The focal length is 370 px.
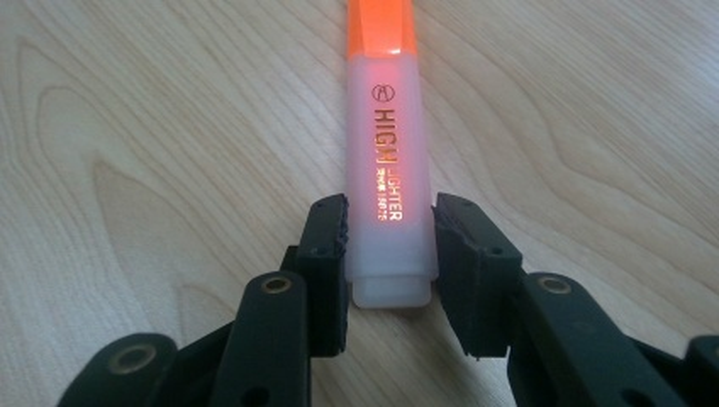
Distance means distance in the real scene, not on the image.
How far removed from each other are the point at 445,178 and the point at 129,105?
117 mm

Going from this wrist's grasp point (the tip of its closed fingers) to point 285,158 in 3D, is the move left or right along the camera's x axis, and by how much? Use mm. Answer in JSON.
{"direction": "left", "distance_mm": 34}

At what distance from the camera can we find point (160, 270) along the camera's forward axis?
0.369 feet

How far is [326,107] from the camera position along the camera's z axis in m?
0.132

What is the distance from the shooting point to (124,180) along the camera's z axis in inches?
4.87

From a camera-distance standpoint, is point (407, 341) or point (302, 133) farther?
point (302, 133)

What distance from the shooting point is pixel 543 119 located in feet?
0.418

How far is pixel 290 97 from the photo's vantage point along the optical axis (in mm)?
134

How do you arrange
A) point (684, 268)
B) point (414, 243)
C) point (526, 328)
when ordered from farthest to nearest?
point (684, 268) > point (414, 243) > point (526, 328)

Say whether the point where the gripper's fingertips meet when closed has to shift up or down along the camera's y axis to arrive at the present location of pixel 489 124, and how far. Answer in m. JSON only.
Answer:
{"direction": "up", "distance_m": 0.034}

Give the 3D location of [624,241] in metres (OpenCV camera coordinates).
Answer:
(0.081, 0.012, 0.111)

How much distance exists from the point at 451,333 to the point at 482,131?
0.067m

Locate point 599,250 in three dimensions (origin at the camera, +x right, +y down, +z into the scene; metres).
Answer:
(0.073, 0.014, 0.111)

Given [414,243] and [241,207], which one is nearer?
[414,243]

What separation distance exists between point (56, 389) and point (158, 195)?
0.060m

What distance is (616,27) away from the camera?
0.140 meters

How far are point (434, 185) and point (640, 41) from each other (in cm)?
10.0

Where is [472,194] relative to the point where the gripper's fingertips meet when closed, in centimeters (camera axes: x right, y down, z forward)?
(2.8, -0.9, 0.6)

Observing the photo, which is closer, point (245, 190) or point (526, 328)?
point (526, 328)

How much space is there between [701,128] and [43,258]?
0.219 meters

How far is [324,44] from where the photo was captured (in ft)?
0.466

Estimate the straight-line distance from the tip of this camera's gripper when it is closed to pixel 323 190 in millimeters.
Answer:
24

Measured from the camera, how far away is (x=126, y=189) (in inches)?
4.82

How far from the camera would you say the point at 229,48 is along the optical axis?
0.143m

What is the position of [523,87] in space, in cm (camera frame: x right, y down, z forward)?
(5.9, -4.2, 13.2)

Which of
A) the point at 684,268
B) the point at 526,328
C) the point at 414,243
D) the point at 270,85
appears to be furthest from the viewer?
the point at 270,85

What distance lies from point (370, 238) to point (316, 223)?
0.014 m
